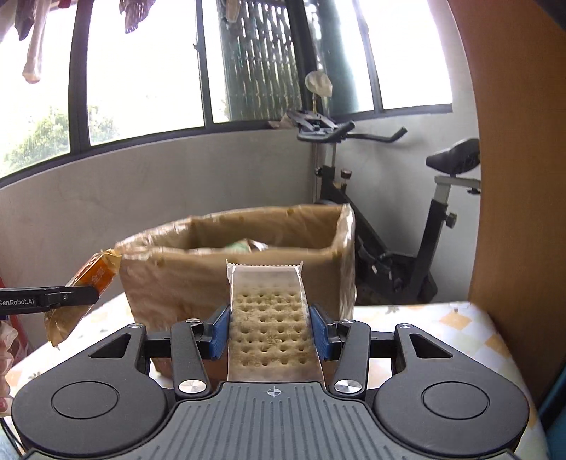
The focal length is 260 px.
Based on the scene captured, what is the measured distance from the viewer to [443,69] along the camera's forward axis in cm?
79.2

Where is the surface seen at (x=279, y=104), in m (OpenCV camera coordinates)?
(0.058, -0.922, 1.530)

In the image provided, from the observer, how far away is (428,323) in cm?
38.9

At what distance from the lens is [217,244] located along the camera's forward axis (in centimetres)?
44.4

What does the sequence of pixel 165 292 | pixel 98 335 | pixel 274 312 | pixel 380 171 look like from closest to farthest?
pixel 274 312
pixel 165 292
pixel 98 335
pixel 380 171

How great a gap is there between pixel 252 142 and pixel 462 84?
101.4cm

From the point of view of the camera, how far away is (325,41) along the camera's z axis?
135.9 centimetres

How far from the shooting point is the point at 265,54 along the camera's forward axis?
140.7 cm

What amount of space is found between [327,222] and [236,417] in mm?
342

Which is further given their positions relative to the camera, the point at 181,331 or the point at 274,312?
the point at 274,312

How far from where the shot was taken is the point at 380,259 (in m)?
0.786

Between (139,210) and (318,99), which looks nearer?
(139,210)

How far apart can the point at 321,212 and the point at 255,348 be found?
0.290 m

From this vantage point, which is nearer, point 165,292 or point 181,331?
point 181,331

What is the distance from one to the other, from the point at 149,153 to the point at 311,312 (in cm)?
116.0

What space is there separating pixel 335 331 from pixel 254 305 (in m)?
0.044

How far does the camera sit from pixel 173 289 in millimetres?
267

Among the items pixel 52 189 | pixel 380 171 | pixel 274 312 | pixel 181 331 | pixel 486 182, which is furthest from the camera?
pixel 380 171

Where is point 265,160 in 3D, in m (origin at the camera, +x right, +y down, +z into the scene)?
(-0.026, -0.447, 1.314)

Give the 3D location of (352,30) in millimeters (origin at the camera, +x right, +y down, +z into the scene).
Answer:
(498, -1323, 1155)

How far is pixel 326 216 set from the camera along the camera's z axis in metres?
0.368

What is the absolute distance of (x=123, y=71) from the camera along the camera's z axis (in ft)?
3.334

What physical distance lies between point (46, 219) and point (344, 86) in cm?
175.5
